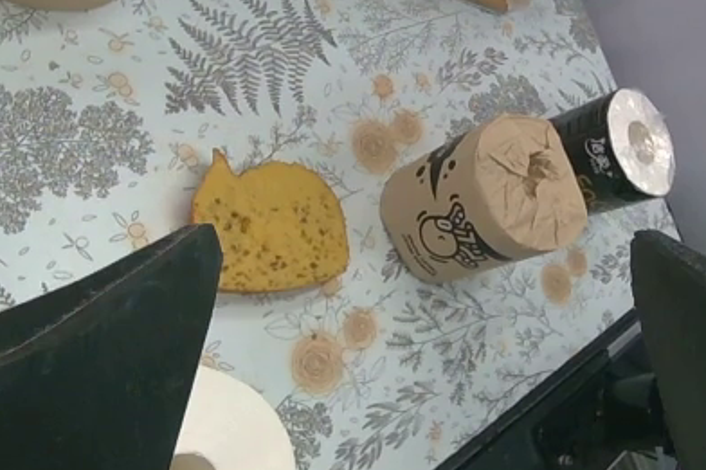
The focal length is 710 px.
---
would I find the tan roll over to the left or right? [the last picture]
right
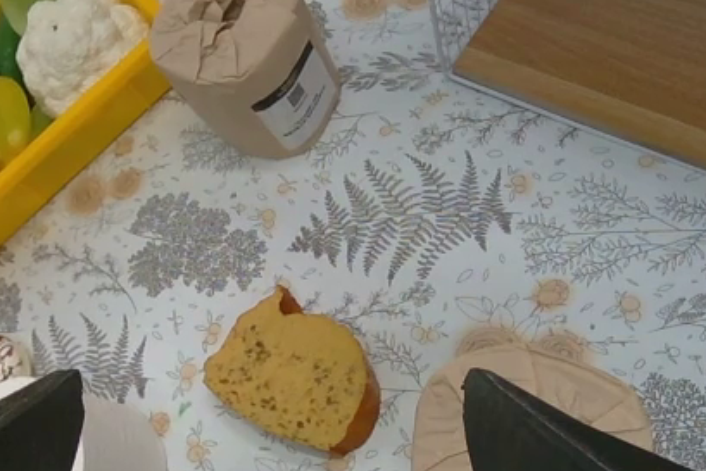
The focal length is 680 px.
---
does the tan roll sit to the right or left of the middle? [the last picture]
left
